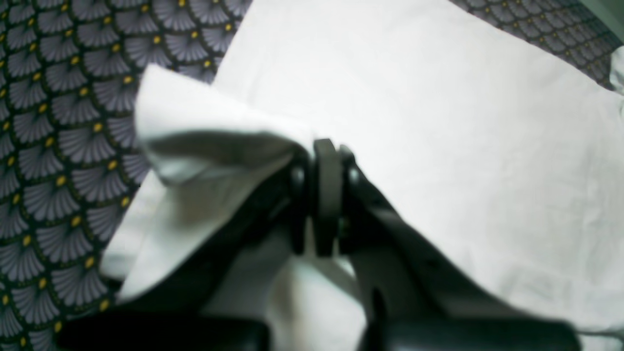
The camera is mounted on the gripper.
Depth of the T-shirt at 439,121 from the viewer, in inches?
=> 10.0 inches
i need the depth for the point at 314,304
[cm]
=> 18.7 centimetres
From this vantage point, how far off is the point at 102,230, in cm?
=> 17.0 centimetres
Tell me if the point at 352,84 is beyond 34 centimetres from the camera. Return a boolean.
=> False
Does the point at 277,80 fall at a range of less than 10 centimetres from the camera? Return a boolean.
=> False
